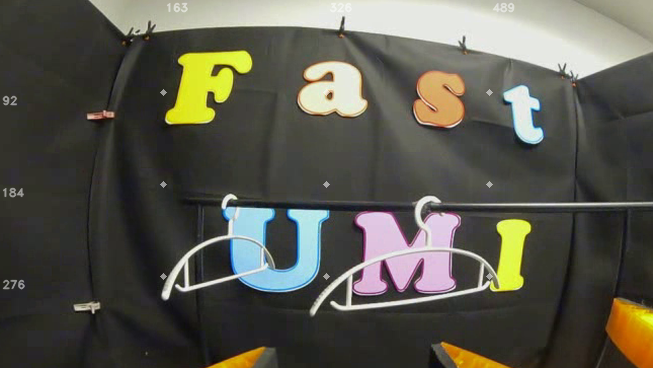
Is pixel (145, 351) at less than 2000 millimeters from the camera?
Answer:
yes
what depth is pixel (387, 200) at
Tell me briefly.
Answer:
1022 millimeters or so.
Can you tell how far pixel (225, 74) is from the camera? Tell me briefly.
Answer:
Roughly 1051 millimeters.
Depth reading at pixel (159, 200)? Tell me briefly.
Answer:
Approximately 983 millimeters.
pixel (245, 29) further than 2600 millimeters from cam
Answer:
no
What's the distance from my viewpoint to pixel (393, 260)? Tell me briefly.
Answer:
Depth: 986 millimeters.
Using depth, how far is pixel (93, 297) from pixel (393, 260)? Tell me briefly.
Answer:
Looks like 1060 millimeters.
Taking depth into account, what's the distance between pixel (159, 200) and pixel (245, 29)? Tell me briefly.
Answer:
~776 millimeters
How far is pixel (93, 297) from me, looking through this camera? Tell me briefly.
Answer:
Roughly 852 millimeters from the viewpoint.
